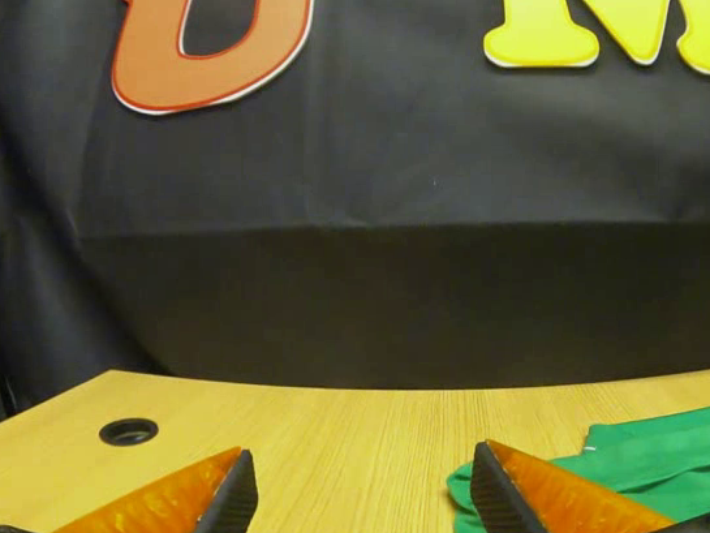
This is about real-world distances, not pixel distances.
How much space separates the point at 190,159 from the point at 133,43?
21.3cm

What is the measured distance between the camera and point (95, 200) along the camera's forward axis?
14.75 inches

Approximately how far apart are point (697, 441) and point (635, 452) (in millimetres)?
61

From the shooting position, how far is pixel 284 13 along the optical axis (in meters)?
0.348

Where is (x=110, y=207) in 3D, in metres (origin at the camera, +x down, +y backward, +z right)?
(-0.071, -0.371, -0.250)

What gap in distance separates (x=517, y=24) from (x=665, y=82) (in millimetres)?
153

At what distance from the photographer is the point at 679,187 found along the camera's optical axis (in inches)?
10.94

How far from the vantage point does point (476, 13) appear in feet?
1.017

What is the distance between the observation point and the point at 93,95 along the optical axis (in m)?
0.380

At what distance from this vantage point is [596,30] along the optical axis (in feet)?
0.944

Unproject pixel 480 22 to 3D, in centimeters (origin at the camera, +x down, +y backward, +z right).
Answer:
(-25.5, -30.8, 10.7)

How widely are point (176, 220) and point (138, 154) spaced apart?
3.71 inches

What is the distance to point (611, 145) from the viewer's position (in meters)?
0.281

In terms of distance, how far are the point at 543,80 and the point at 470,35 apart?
0.258 ft

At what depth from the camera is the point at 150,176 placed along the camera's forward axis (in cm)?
36.4

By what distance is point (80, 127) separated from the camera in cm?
38.0

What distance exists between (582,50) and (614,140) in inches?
4.15

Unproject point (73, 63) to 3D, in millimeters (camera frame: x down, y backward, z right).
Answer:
(-297, -378, -359)
